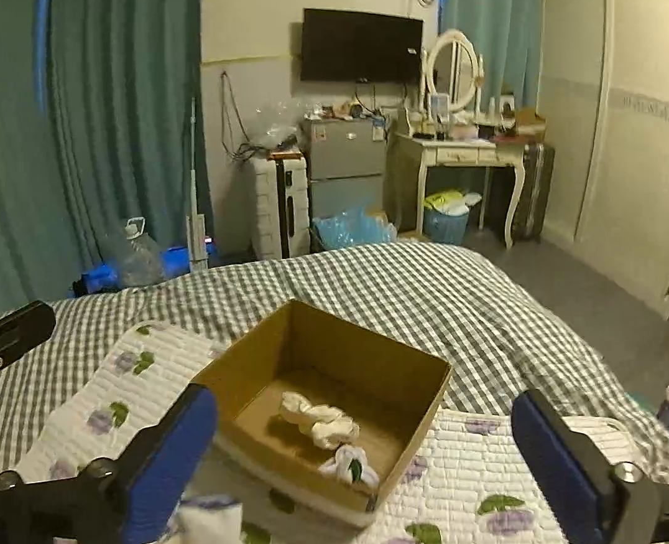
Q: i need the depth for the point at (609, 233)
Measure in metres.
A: 1.943 m
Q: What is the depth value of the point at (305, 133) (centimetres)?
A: 181.7 cm
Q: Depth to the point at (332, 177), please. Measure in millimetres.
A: 1913 mm
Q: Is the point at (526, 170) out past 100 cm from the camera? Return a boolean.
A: true
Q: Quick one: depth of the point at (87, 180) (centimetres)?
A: 187.4 cm
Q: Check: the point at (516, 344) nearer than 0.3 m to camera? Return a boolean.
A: false
